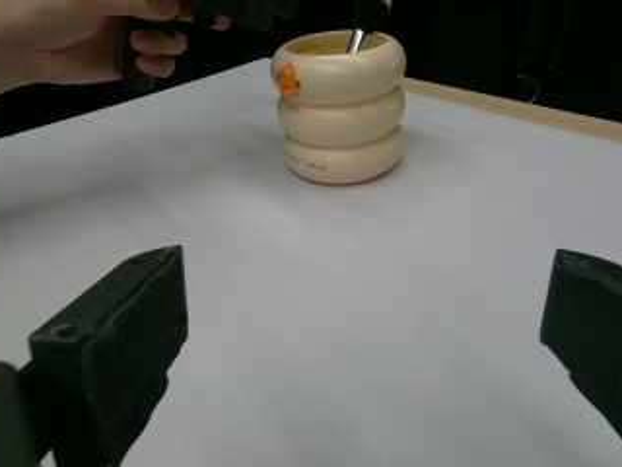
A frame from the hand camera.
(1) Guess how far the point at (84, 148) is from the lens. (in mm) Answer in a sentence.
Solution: The point at (84, 148) has a depth from the camera of 459 mm.
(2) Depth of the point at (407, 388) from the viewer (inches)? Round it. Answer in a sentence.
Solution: In camera coordinates, the point at (407, 388) has a depth of 7 in.
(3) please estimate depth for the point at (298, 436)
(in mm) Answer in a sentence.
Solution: The depth of the point at (298, 436) is 177 mm.
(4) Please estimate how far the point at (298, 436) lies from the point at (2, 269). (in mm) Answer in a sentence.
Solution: The Euclidean distance from the point at (298, 436) to the point at (2, 269) measures 250 mm.
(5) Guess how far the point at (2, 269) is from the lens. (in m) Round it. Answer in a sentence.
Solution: Along the camera's viewing axis, the point at (2, 269) is 0.30 m out.
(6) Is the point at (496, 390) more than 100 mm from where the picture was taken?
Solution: yes
